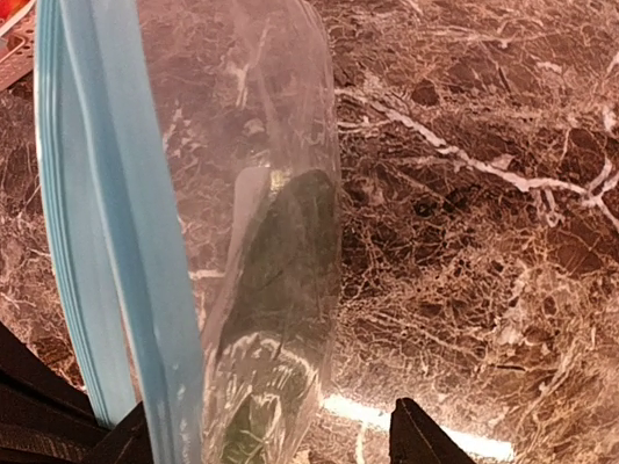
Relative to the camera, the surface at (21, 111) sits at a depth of 0.355 meters.
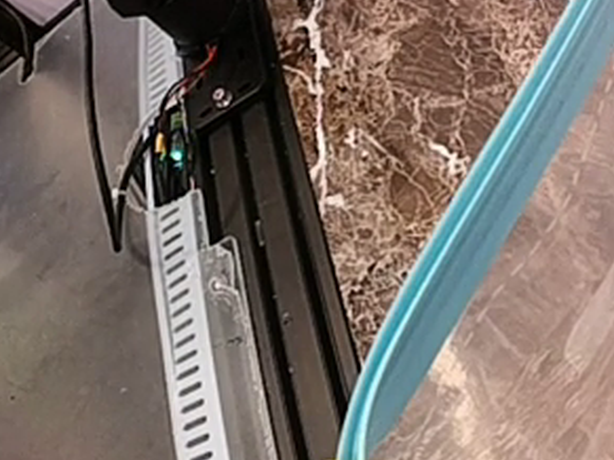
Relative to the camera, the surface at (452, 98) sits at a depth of 0.400 meters.
